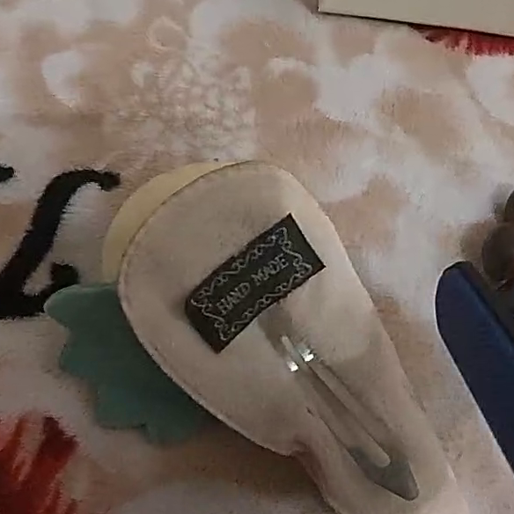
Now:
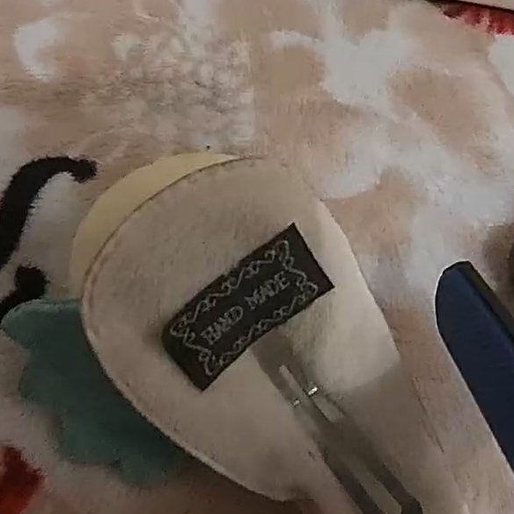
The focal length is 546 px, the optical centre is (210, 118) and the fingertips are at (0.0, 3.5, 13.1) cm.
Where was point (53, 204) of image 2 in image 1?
[82, 210]
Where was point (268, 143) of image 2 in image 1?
[269, 158]
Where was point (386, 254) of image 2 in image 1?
[373, 249]
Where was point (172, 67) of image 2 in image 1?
[184, 92]
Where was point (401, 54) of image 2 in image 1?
[387, 76]
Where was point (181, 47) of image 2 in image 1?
[191, 74]
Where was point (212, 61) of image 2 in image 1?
[218, 86]
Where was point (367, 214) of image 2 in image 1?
[356, 216]
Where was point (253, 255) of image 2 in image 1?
[257, 239]
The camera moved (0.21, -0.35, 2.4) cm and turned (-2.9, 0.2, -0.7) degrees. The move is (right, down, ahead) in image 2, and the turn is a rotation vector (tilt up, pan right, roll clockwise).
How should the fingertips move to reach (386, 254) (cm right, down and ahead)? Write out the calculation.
Same point in image 1: (373, 249)
Lens distortion: large, but it mostly cancels out here
With the camera's turn undone = (373, 249) rotated by (2.9, -0.2, 0.7) degrees = (368, 222)
Parallax in y = 222 - 254 = -32 px
Pixels from centre = 222 - 118 = 104 px
Depth = (focal length * move down - pixels from centre * move ahead) / parallax = (546 * (-0.35) - 104 * 2.4) / (-32) = (-191.1 - 249.6) / (-32) = -440.7 / (-32) = 13.8 cm
Right of the camera ≈ 4.7 cm
Down from the camera ≈ 3.7 cm
From the fingertips = (right, down, depth) - fingertips = (4.7, 3.7, 13.8) - (0.0, 3.5, 13.1) = (4.7, 0.2, 0.7) cm
Between the fingers? maybe
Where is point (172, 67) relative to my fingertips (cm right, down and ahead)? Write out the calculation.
Same point in image 1: (184, 92)
Lens distortion: small
With the camera's turn undone = (184, 92) rotated by (2.9, -0.2, 0.7) degrees = (182, 64)
Parallax in x = 182 - 172 = 10 px
Pixels from centre = 182 - 210 = -28 px
Depth = (focal length * move right - pixels from centre * move ahead) / parallax = (546 * 0.21 - (-28) * 2.4) / 10 = (114.66 - (-67.2)) / 10 = 181.86 / 10 = 18.2 cm
Right of the camera = (x - centre x) * depth / focal length = (172 - 210) * 18.2 / 546 = -1.3 cm
Down from the camera = (y - centre y) * depth / focal length = (67 - 118) * 18.2 / 546 = -1.7 cm
From the fingertips = (right, down, depth) - fingertips = (-1.3, -1.7, 18.2) - (0.0, 3.5, 13.1) = (-1.3, -5.2, 5.1) cm
Between the fingers? no
